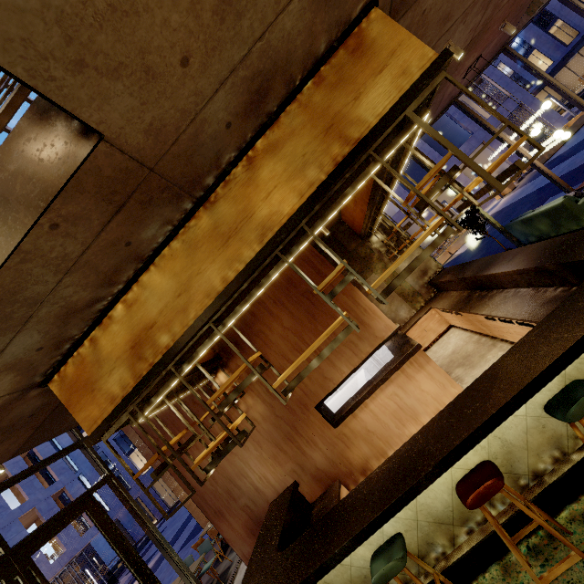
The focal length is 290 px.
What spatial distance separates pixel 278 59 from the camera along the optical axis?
259 cm

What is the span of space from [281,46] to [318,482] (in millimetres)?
6583

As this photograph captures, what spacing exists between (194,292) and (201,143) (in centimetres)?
151

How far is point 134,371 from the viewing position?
3.38 meters

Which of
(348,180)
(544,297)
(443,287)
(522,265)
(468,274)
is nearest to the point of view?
(348,180)

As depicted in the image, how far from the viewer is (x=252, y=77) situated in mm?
2510

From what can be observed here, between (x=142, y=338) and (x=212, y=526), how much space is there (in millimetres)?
7648

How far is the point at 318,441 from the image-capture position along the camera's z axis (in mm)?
5633

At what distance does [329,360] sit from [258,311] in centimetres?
170

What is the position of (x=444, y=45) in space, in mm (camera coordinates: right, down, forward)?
(2738, -4421, 5230)

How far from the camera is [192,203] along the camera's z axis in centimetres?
320

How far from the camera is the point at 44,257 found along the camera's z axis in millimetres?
2293

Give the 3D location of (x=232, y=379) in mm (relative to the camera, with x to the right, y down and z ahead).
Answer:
(-666, 972, 3256)

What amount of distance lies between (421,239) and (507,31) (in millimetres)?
7879

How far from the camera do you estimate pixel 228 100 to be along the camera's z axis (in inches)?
98.7

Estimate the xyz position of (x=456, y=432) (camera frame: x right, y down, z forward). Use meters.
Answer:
(1.45, 1.24, 2.58)

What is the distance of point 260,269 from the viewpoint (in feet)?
10.4

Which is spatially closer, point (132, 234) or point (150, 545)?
point (132, 234)

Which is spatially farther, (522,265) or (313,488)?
(313,488)

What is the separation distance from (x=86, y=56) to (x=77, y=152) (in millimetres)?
622

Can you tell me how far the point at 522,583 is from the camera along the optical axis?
245 centimetres

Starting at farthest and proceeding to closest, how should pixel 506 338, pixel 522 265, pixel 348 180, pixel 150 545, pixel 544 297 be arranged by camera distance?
pixel 150 545 → pixel 506 338 → pixel 522 265 → pixel 544 297 → pixel 348 180

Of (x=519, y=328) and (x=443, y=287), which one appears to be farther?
(x=443, y=287)
